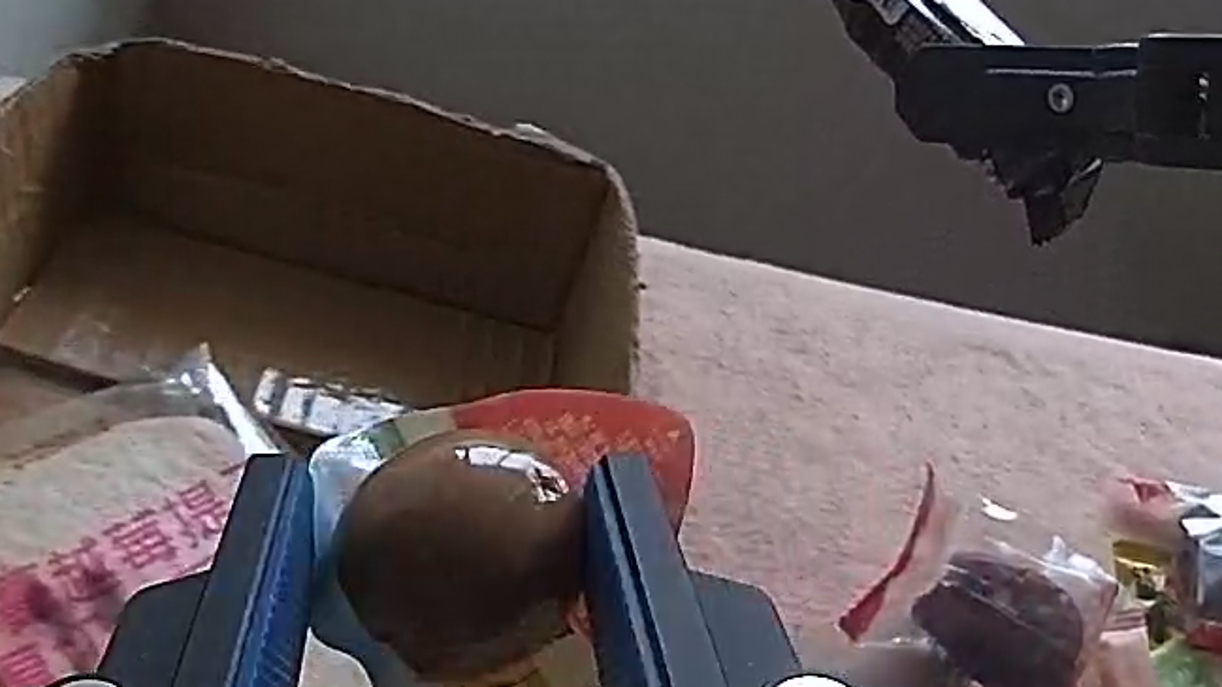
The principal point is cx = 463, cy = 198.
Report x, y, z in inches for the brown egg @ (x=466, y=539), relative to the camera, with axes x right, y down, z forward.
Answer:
(0.1, 1.4, 4.5)
